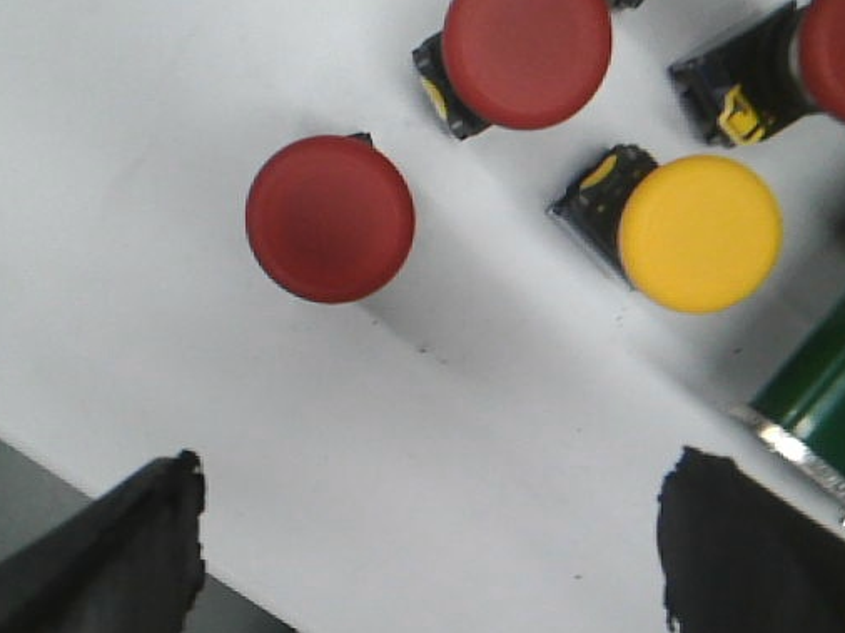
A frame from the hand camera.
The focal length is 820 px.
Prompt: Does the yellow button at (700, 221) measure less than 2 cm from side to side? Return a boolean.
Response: false

